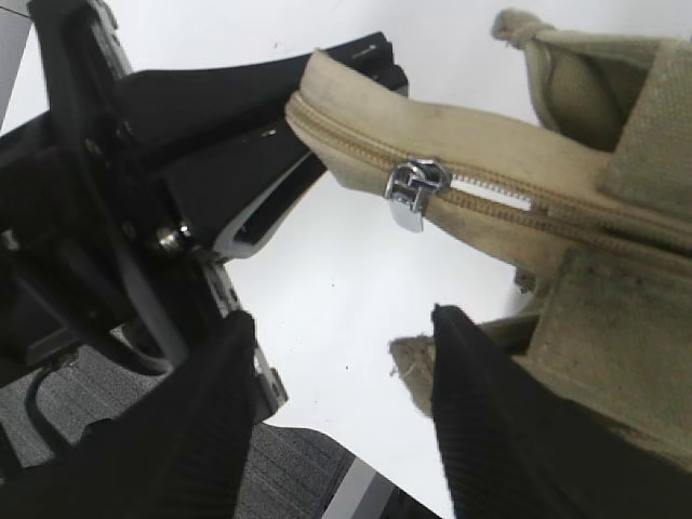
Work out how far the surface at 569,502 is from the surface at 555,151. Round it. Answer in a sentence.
The surface at 555,151 lies at a distance from the surface at 569,502 of about 9 cm.
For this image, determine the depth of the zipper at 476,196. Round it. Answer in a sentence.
Measured from the camera, the zipper at 476,196 is 13 cm away.
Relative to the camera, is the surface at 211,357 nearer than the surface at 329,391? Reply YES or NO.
YES.
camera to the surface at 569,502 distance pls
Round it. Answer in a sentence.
In camera coordinates, the surface at 569,502 has a depth of 6 cm.
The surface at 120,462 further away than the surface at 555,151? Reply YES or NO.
NO.
